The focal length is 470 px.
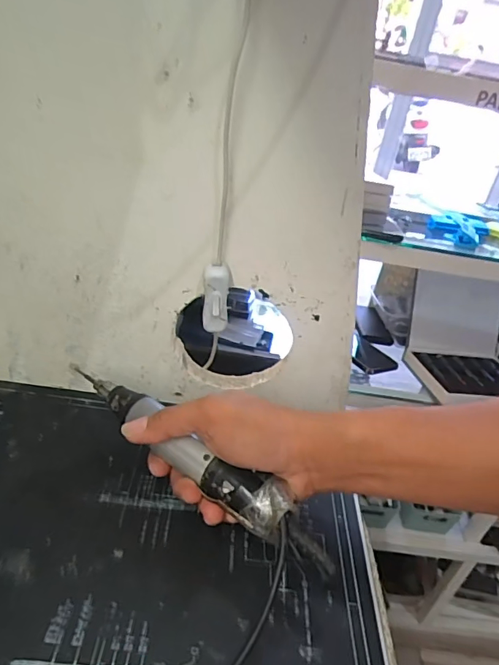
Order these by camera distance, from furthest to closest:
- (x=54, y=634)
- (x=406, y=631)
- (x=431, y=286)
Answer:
(x=406, y=631), (x=431, y=286), (x=54, y=634)

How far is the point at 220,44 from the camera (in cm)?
27.6

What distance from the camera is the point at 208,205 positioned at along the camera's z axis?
0.330 m

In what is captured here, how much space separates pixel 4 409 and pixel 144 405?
13.1 centimetres

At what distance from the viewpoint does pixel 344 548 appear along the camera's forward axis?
346 mm

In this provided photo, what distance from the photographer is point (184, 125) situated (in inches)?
11.97

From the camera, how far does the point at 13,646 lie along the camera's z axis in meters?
0.262

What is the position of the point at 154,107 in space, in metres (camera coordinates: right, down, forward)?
(-0.060, -0.143, 0.299)

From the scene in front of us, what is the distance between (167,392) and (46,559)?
0.167 meters

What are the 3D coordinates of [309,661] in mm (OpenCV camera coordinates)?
(36, 194, 277)

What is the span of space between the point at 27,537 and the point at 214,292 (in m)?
0.210

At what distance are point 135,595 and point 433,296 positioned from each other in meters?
0.739

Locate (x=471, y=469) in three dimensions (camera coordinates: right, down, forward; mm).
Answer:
(137, 85, 290)

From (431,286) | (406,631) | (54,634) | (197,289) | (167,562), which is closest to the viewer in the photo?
(54,634)

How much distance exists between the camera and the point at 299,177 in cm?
32.1

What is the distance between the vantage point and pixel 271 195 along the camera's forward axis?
0.327 metres

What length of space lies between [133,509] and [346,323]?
218 millimetres

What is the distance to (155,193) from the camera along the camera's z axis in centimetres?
32.9

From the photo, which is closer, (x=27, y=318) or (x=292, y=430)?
(x=292, y=430)

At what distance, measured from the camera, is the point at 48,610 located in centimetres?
28.1

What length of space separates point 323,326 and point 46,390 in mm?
255

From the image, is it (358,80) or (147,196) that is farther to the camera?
(147,196)
